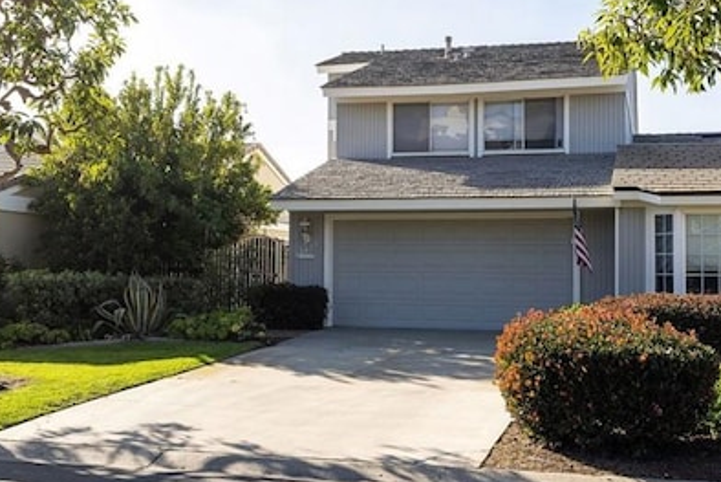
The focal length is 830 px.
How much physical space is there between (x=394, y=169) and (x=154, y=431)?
38.4 ft

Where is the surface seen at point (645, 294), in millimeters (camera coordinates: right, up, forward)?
(5237, -978, 15011)

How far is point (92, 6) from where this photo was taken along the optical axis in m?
11.1

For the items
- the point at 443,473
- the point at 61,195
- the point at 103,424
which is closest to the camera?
the point at 443,473

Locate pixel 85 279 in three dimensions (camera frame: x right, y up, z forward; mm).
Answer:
(-5390, -754, 16494)

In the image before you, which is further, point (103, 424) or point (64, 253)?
point (64, 253)

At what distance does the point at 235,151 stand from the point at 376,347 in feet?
25.4

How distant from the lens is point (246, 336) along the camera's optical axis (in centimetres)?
1573

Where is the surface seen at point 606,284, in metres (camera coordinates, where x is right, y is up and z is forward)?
(5.22, -0.93, 17.32)

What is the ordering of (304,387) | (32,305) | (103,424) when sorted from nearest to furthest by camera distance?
(103,424) < (304,387) < (32,305)

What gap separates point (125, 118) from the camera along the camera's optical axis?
1908cm

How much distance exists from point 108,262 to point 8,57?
8.42 m

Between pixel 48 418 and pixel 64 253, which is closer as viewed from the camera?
pixel 48 418

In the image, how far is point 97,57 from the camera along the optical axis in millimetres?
11167

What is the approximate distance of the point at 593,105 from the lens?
1912 centimetres

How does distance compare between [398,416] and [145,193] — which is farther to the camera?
[145,193]

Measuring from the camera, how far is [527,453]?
24.6ft

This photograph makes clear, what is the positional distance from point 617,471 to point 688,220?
386 inches

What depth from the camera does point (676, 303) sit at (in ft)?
43.7

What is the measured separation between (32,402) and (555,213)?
11.3 m

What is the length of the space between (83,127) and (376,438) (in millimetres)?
6302

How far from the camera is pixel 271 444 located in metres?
8.08

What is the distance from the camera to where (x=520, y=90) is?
19060 millimetres
